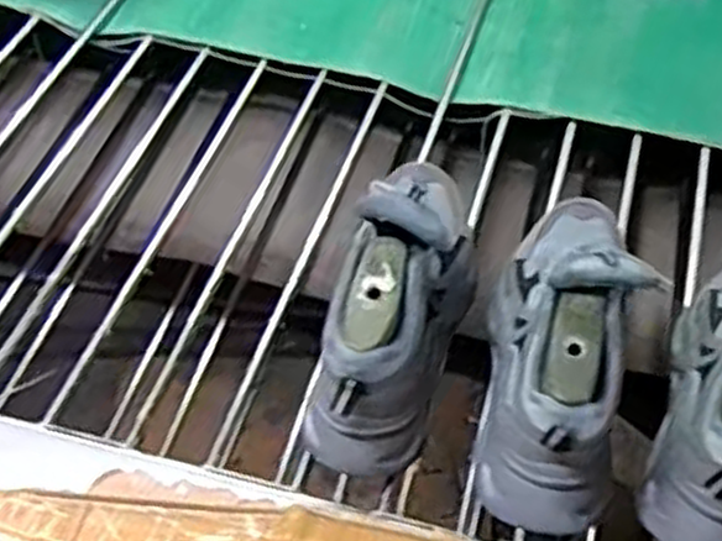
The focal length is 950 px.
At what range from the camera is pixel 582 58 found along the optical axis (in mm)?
1059

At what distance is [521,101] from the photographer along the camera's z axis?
3.338ft

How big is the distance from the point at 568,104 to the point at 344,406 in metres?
0.48

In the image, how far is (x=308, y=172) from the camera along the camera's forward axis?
1.38 metres

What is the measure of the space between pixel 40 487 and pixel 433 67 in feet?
1.98

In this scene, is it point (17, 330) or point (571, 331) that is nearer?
point (571, 331)

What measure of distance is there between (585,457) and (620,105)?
458 mm

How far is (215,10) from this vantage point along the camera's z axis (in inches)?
44.29

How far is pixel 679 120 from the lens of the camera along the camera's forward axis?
3.282 feet

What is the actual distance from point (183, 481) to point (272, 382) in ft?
2.34

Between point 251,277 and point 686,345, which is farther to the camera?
point 251,277

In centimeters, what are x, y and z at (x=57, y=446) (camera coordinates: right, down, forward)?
(-23.4, 13.6, 75.8)

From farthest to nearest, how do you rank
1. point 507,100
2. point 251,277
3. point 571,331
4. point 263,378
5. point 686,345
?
point 263,378 → point 251,277 → point 507,100 → point 686,345 → point 571,331

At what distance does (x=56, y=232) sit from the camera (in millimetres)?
1352

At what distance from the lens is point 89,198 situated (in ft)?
4.47

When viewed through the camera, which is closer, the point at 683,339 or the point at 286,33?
the point at 683,339

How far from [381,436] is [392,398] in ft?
0.13

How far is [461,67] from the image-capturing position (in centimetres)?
105.9

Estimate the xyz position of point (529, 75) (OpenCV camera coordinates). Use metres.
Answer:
(0.188, -0.217, 1.048)

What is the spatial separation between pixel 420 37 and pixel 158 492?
608 millimetres

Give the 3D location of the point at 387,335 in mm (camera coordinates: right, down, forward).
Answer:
(19, 47, 692)

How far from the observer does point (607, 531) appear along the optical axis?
104.3 centimetres

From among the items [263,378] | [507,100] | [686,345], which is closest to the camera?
[686,345]
